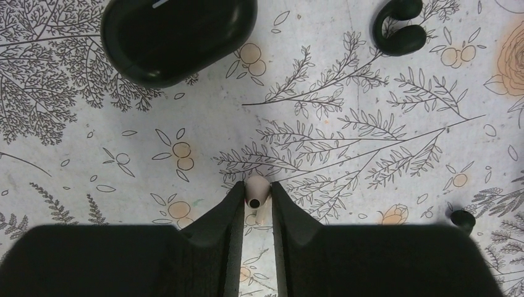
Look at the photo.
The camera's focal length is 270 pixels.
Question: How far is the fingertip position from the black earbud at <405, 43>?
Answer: Something like 10.1 centimeters.

